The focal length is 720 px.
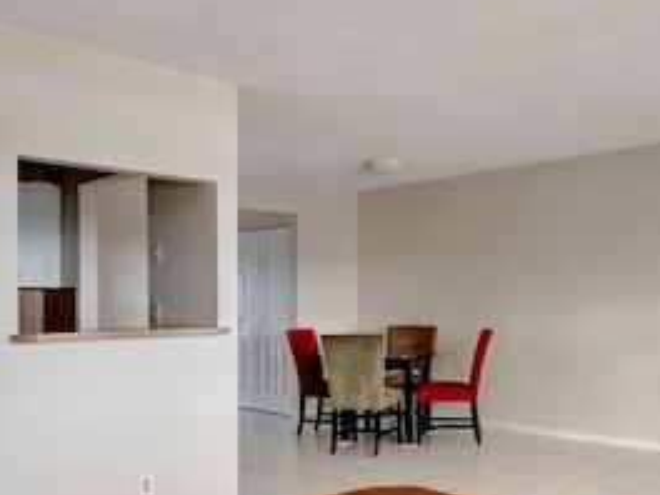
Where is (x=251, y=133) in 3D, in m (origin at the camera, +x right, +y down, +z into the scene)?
(-0.51, -0.77, 5.23)

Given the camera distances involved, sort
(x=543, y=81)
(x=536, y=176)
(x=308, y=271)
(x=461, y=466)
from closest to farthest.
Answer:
(x=543, y=81) → (x=461, y=466) → (x=536, y=176) → (x=308, y=271)

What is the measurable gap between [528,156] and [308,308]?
2.80 metres

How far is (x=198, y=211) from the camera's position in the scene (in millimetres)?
4101

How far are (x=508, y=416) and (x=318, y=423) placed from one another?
1749 mm

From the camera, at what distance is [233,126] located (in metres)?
4.10

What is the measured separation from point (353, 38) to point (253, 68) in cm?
67

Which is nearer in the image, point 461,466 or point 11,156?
point 11,156

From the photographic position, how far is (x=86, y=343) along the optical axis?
3536 mm

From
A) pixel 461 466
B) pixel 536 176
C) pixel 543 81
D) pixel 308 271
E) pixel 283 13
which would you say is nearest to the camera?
pixel 283 13

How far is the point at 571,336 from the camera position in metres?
5.90

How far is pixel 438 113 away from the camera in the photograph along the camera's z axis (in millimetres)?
4606

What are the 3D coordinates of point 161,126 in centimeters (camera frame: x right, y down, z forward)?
(-81, -59, 383)

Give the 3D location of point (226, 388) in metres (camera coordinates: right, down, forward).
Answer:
(-0.54, 0.78, 3.98)

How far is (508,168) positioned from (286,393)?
3271mm

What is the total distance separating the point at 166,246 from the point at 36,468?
58.7 inches

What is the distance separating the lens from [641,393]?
5.36 metres

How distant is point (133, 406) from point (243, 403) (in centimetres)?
467

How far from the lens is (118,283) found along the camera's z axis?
191 inches

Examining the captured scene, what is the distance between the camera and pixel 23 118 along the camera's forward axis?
3414mm

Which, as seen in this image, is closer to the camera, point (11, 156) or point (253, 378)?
point (11, 156)

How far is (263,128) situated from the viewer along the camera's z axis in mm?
5066

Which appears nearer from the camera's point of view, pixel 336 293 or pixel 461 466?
pixel 461 466
